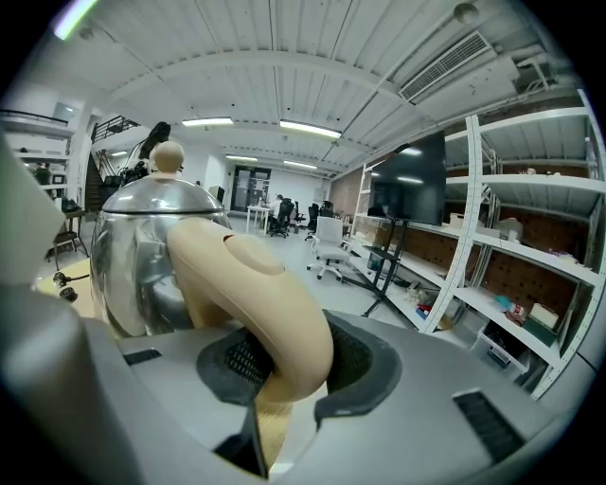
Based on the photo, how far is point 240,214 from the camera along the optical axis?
5228mm

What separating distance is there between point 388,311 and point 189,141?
6615 millimetres

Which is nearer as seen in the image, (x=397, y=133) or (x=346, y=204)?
(x=397, y=133)

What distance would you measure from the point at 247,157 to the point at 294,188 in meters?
2.115

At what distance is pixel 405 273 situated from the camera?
177.9 cm

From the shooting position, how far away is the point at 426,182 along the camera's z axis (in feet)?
2.805

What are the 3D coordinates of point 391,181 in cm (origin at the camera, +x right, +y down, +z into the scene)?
(101.0, -64.7, 136.4)

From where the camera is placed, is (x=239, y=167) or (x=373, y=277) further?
(x=239, y=167)

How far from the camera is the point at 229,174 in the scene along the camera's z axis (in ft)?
15.969

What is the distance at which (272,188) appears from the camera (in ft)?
16.543

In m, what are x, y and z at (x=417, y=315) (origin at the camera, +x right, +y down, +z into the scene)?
(1.085, 0.710, 1.016)

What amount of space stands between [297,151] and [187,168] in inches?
150.42

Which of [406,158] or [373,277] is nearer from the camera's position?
[406,158]

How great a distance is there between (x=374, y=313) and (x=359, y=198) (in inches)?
78.96

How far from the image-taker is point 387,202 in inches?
56.80

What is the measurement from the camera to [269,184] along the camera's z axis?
196.81 inches

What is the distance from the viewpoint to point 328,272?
2218 millimetres
